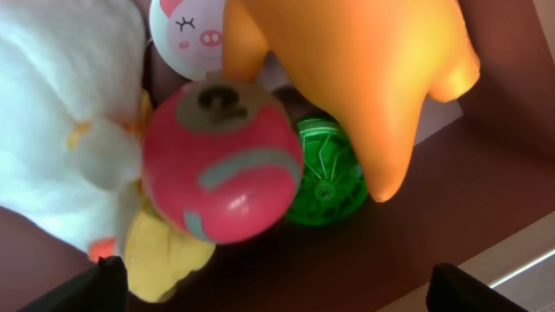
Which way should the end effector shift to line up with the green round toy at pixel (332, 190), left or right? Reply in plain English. Aligning the TCP with the green round toy at pixel (332, 190) requires a shift to the right.
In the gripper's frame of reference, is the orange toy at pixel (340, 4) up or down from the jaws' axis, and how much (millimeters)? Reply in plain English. The gripper's vertical error to the orange toy at pixel (340, 4), expressed in its own frame, is 61mm up.
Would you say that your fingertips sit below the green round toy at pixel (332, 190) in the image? Yes.
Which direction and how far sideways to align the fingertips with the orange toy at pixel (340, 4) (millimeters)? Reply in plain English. The off-center distance of the orange toy at pixel (340, 4) from the gripper centerline is 18mm to the right.
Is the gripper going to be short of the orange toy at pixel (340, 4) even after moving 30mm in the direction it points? yes
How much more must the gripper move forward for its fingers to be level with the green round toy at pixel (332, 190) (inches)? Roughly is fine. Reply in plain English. The gripper's remaining advance to be level with the green round toy at pixel (332, 190) is 3in.
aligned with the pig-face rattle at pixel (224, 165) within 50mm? yes
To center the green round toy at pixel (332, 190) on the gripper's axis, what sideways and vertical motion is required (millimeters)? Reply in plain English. The sideways and vertical offset from the gripper's axis to the green round toy at pixel (332, 190) is 25mm to the right and 22mm down.
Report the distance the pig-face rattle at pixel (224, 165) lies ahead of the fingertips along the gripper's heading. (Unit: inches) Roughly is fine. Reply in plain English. Projected onto the approach axis, the distance from the fingertips to the pig-face rattle at pixel (224, 165) comes to 1in.
